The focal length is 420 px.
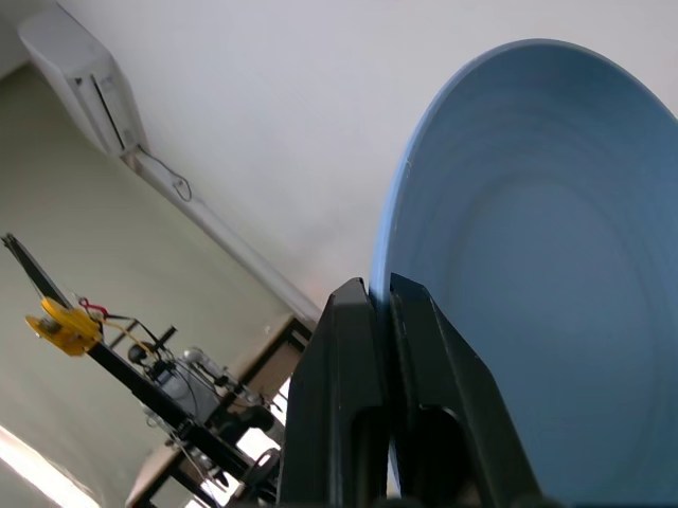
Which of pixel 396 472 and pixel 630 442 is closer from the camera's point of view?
pixel 396 472

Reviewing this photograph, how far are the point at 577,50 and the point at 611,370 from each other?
0.380ft

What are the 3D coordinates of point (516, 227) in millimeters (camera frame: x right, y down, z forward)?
(64, -10, 146)

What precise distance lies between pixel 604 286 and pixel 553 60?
0.09m

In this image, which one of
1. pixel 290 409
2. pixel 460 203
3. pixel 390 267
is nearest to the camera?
pixel 290 409

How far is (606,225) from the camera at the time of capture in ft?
0.55

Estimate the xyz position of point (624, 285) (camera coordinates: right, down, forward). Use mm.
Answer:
(117, 12, 167)

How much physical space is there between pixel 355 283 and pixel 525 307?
8.1 cm

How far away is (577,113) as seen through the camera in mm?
156

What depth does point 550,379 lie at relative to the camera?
141 millimetres

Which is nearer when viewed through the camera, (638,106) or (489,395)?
(489,395)

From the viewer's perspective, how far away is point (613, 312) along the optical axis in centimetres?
16.2

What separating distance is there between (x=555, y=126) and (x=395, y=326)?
0.12 metres

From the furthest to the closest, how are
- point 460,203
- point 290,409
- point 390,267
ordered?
1. point 460,203
2. point 390,267
3. point 290,409

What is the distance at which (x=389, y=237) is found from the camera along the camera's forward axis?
0.290 feet

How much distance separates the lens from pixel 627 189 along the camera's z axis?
16.9cm

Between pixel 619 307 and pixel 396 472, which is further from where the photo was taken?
pixel 619 307

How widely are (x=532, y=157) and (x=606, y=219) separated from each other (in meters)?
0.05

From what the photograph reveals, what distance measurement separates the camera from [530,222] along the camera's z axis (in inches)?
5.89

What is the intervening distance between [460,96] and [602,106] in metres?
0.08

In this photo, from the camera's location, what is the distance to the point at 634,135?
0.535ft

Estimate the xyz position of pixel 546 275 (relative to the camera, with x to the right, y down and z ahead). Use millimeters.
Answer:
(76, 7, 149)

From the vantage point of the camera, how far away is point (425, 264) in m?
0.12
